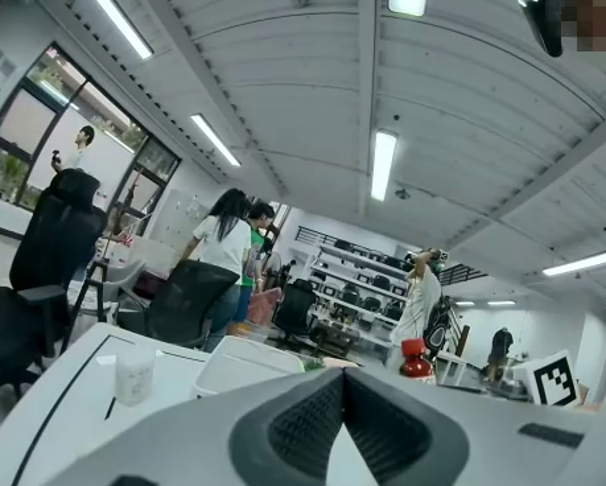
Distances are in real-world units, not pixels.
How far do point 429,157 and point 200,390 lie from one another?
2604mm

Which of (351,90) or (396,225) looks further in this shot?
(396,225)

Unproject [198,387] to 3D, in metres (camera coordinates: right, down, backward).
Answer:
(-0.158, 0.197, -0.231)

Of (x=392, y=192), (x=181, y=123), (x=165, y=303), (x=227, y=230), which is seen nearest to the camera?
(x=165, y=303)

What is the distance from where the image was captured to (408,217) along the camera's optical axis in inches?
130.79

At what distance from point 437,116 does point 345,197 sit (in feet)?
7.575

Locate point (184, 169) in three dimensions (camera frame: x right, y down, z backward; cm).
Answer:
(-245.4, -153.0, -389.5)

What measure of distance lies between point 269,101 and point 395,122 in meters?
1.501

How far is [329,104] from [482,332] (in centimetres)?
580.9

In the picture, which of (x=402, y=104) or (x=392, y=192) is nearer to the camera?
(x=402, y=104)

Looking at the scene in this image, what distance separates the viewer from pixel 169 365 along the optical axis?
1.191 feet

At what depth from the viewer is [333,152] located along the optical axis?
8.920 feet

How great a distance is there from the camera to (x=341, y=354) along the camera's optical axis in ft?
8.356

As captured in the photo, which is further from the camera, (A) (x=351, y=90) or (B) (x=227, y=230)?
(A) (x=351, y=90)

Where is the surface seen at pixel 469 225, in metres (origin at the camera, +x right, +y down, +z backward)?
(2.637, -0.374, -2.549)

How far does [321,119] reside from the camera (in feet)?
7.338

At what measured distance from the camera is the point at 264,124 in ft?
9.028

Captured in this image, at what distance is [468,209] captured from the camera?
2101mm

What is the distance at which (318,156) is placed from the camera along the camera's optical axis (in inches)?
116.32

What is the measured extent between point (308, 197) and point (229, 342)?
4119 mm

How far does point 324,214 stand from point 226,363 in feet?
12.984

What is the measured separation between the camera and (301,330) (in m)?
2.759

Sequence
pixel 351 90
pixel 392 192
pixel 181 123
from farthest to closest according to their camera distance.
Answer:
pixel 181 123, pixel 392 192, pixel 351 90
